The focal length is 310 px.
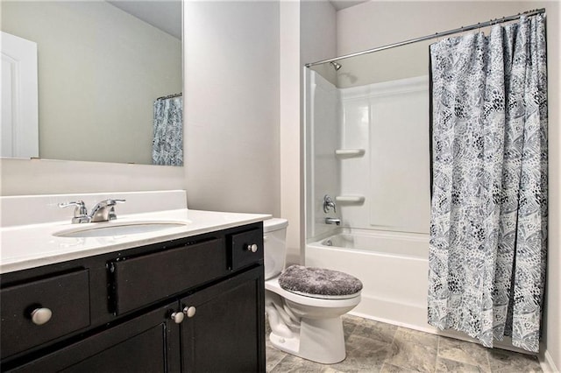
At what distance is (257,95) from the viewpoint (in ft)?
7.16

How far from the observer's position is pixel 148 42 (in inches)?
57.9

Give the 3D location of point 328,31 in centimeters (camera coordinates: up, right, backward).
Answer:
(143, 44, -287)

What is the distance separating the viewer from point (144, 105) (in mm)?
1455

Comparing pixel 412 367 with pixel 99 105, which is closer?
pixel 99 105

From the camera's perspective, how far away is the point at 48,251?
0.64m

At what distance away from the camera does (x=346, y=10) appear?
3.00 meters

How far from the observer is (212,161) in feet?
5.94

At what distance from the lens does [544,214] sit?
1.57 m

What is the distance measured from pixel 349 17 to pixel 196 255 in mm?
2908

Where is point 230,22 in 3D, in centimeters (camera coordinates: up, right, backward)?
(103, -31, -194)

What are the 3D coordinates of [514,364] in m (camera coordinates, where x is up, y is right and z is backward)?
(-0.93, 1.22, -1.62)

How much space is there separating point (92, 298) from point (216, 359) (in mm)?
506

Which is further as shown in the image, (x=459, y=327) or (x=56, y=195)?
(x=459, y=327)

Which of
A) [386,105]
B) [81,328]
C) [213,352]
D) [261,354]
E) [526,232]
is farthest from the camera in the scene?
[386,105]

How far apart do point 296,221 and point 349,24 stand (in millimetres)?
2015

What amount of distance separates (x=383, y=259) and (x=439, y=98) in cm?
108

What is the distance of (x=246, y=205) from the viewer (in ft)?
6.83

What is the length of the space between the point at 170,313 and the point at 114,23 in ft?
4.01

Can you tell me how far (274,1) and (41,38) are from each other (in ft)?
5.71

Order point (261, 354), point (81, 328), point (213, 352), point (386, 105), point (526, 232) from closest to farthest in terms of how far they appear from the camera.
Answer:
point (81, 328)
point (213, 352)
point (261, 354)
point (526, 232)
point (386, 105)

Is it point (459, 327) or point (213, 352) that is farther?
point (459, 327)

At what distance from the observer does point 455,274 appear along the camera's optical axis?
177cm
